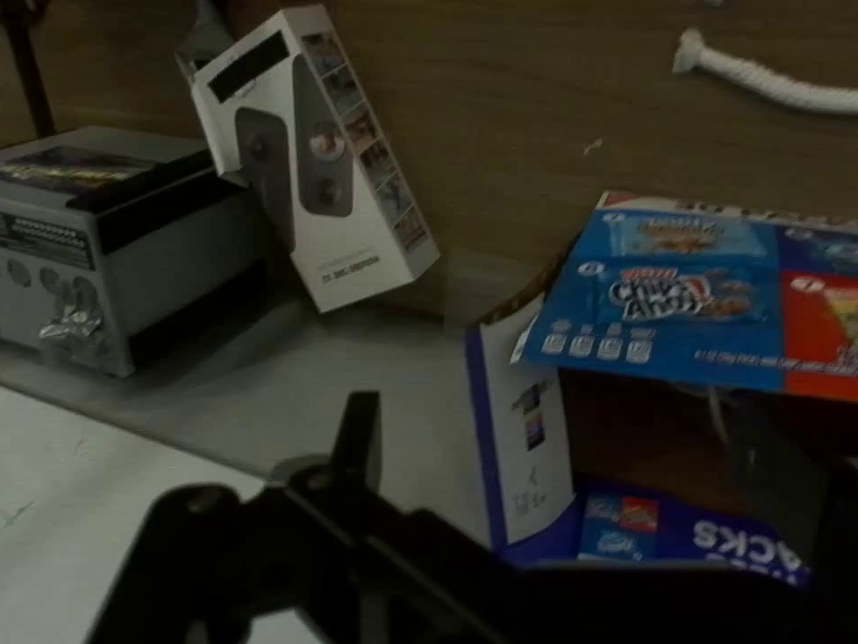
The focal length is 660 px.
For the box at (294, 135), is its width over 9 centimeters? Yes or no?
Yes
